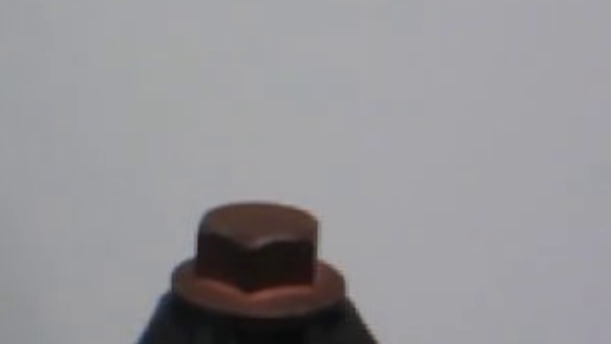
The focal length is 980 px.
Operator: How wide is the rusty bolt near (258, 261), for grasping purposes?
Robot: 1.4 centimeters
